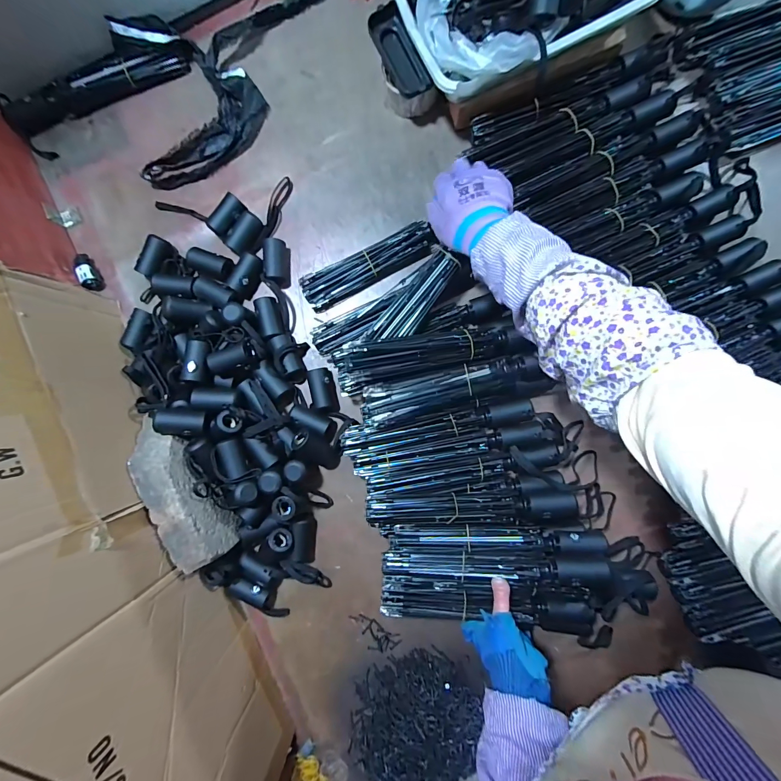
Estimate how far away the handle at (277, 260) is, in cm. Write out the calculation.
Endpoints: (278, 238), (279, 288)
Actual span ≈ 7.4 cm
Span in pixels = √((279 - 278)² + (288 - 238)²) = 50 px
Focal length ≈ 350 px
Depth = focal length · actual span / span in pixels = 350 · 7.4 / 50 = 51.8 cm
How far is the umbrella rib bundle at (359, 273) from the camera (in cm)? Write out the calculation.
Endpoints: (305, 298), (434, 234)
Actual span ≈ 21.3 cm
Span in pixels = √((434 - 305)² + (298 - 234)²) = 144 px
Depth = focal length · actual span / span in pixels = 350 · 21.3 / 144 = 51.8 cm
